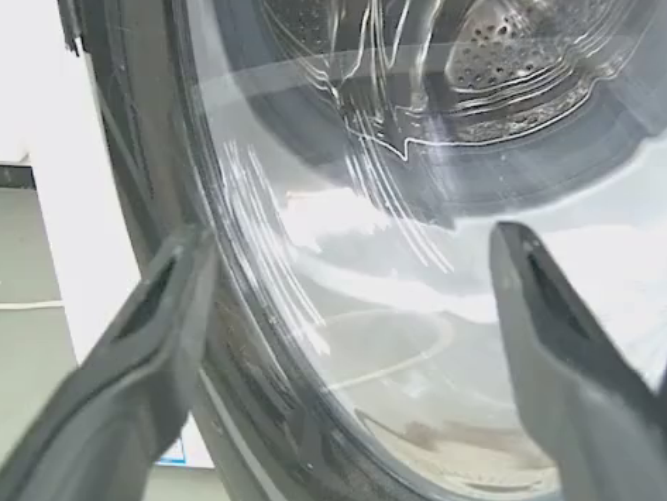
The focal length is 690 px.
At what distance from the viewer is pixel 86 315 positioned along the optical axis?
1.864ft

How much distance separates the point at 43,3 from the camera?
41.7 centimetres

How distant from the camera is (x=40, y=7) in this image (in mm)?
420

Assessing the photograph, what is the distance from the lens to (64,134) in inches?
18.61

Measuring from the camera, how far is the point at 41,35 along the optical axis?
0.430 m
